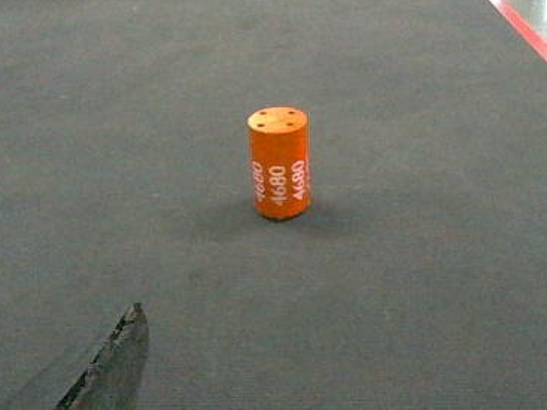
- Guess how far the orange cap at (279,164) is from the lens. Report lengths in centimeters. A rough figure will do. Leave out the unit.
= 44
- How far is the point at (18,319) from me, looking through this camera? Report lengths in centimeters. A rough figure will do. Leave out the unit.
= 40
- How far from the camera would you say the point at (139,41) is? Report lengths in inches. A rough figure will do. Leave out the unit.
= 35
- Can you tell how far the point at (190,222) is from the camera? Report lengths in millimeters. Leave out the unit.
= 476
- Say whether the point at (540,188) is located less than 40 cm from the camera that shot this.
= No.
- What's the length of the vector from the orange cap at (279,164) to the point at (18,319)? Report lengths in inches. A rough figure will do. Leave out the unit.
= 8
